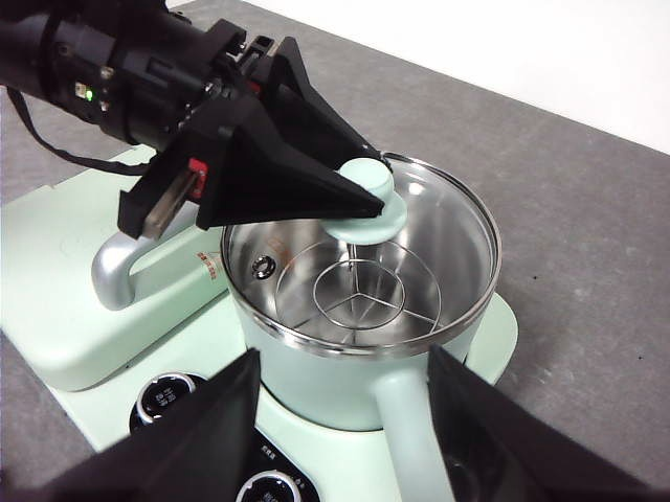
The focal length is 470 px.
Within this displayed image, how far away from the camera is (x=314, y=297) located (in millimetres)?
294

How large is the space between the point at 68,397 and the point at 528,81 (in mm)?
642

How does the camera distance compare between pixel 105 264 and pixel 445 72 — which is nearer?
pixel 105 264

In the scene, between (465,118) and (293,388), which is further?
(465,118)

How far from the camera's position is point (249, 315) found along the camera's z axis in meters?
0.242

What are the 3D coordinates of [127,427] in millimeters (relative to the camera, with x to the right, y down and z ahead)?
(-128, 105, 280)

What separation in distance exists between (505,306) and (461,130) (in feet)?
1.105

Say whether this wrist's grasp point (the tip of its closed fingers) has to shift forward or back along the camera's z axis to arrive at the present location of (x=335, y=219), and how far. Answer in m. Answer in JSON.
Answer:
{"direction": "forward", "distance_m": 0.107}

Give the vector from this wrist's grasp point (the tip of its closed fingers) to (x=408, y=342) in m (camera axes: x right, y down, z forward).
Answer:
(0.030, 0.014, 0.099)

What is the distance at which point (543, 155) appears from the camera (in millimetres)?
578

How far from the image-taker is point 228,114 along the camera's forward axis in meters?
0.193

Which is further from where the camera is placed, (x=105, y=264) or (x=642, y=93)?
(x=642, y=93)

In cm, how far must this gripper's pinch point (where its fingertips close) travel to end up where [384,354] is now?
10.3

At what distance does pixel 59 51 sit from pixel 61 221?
191 mm

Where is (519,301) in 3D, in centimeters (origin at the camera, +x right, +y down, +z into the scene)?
(15.7, 4.7, 42.2)

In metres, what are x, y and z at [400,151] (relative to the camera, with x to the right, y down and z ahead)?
(0.071, -0.122, 0.583)

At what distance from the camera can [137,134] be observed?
0.219 m

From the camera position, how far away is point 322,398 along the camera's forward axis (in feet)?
0.844

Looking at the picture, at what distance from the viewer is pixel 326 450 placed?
0.897 ft

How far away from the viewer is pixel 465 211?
0.287 m

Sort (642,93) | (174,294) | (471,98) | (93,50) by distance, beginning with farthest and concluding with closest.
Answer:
1. (471,98)
2. (642,93)
3. (174,294)
4. (93,50)

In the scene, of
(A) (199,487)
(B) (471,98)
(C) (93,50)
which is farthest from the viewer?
(B) (471,98)

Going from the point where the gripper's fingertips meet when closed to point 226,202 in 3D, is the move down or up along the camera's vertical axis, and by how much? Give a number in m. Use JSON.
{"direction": "up", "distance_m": 0.051}

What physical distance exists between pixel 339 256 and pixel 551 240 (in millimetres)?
271

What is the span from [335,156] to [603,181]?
413 mm

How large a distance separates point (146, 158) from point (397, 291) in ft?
0.860

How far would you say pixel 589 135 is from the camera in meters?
0.610
